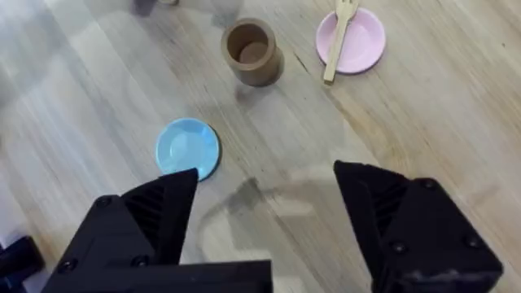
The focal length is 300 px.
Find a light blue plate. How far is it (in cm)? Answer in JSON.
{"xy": [188, 148], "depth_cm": 36.4}
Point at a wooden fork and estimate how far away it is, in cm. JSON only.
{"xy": [338, 37], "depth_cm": 34.2}
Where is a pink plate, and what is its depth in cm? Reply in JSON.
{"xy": [364, 41], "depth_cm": 34.9}
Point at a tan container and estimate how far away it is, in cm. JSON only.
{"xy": [250, 50], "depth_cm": 36.2}
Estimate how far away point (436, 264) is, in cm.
10.0
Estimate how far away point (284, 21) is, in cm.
36.8
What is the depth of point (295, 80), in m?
0.360
